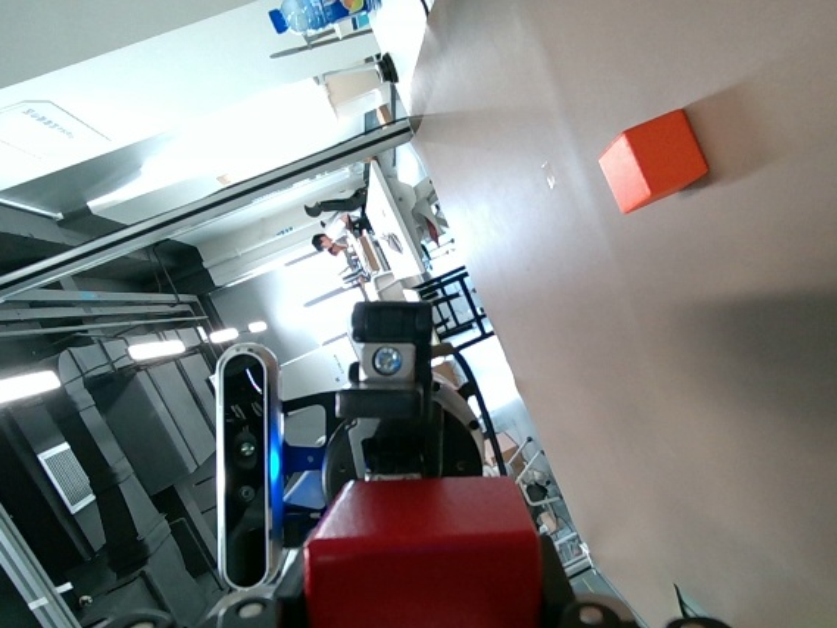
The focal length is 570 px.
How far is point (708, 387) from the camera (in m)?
0.522
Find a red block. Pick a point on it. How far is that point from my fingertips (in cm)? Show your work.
Where the fingertips would meet: pixel (437, 562), depth ~ 16.4 cm
Red block: pixel (652, 161), depth ~ 39.0 cm
Ahead = object depth - fingertip depth = 39.0 - 16.4 = 22.6 cm
Right of the fingertips ~ 13.3 cm
Down from the fingertips ~ -19.3 cm
Straight-line distance = sqrt(ahead**2 + right**2 + down**2) = sqrt(22.6**2 + 13.3**2 + (-19.3)**2) = 32.6 cm
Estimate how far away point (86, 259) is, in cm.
141.3
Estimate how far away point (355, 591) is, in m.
0.119
